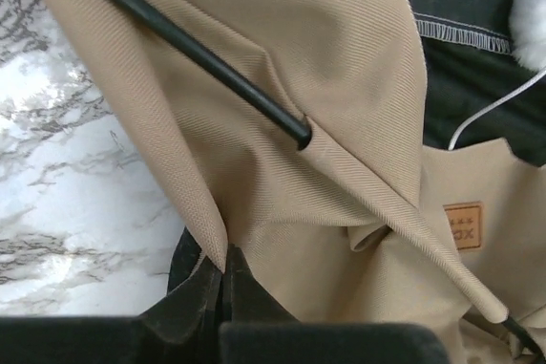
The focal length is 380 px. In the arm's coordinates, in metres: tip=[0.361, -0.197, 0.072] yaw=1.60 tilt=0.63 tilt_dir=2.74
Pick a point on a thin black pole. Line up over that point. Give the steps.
Thin black pole: at (277, 116)
Where the gripper would land: (202, 215)
Offset right in the picture: about 0.021 m
Offset up in the picture: about 0.053 m
Picture right, in the arm's axes = (cos(yaw), sin(yaw)) = (cos(1.60), sin(1.60)) = (-0.029, 1.000)
Picture up, in the arm's axes = (-sin(yaw), cos(yaw)) = (-1.000, -0.029)
Move = offset right * picture right + offset up * picture up = 0.021 * (-0.029, 1.000) + 0.053 * (-1.000, -0.029) = (-0.054, 0.019) m
New position = tip + move = (0.361, -0.197) + (-0.054, 0.019) = (0.307, -0.178) m
Length of the move = sqrt((-0.054)^2 + 0.019^2) = 0.057 m
Lined up before moving (within 0.02 m)? 0.057 >= 0.02, so no
